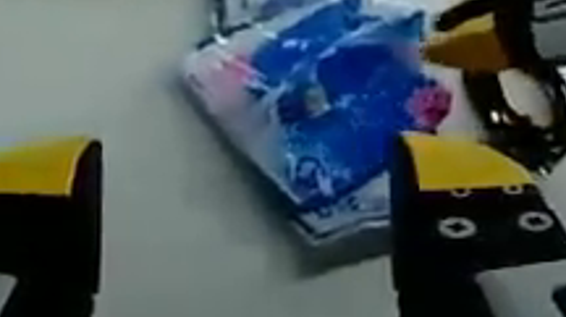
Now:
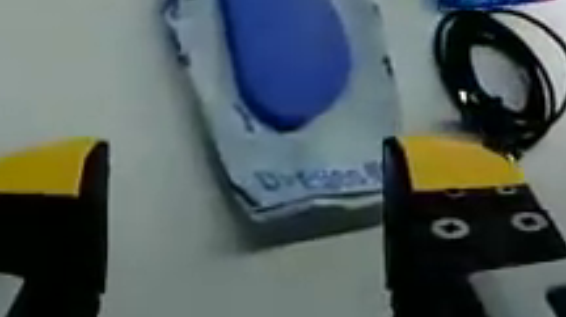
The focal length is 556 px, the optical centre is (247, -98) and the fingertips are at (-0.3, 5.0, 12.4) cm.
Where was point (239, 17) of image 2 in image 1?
[276, 57]
